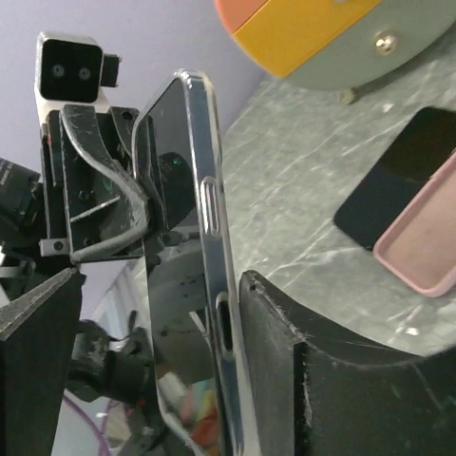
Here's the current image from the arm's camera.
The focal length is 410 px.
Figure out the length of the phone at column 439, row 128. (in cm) 14.7 cm or so.
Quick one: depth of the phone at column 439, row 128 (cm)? It's 38.1 cm away.
